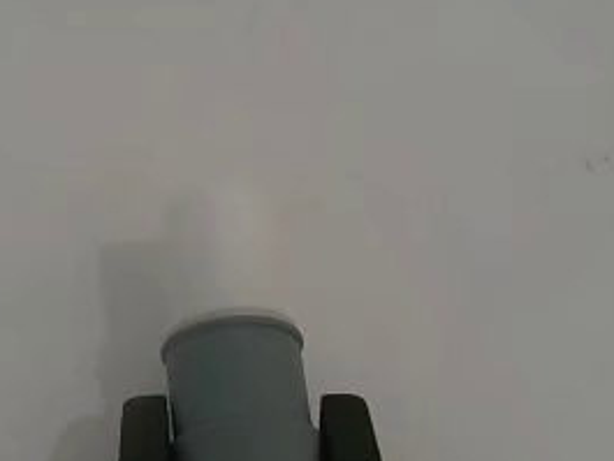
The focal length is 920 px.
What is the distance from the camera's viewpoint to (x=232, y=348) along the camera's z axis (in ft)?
0.49

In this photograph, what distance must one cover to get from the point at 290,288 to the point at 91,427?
4.7 centimetres

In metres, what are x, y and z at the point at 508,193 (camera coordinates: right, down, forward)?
(0.043, -0.008, 0.205)

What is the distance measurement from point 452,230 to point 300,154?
3.6 centimetres

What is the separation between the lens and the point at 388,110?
0.21 meters

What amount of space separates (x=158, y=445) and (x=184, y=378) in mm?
12

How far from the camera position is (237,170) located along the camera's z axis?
193 mm

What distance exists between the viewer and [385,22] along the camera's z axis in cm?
22.7

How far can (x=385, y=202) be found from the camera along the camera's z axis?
0.642ft

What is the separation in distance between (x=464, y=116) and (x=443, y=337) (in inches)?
2.29

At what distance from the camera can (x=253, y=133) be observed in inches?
7.87

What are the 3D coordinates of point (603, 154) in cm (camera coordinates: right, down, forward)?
(6.7, -1.7, 21.8)

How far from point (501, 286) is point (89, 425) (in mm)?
87

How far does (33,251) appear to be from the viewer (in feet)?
0.61

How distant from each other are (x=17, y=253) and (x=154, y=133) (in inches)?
1.56

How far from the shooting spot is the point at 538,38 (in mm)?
235

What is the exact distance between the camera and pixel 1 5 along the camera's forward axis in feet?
0.71

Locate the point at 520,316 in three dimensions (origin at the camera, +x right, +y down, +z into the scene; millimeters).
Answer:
(42, 17, 187)
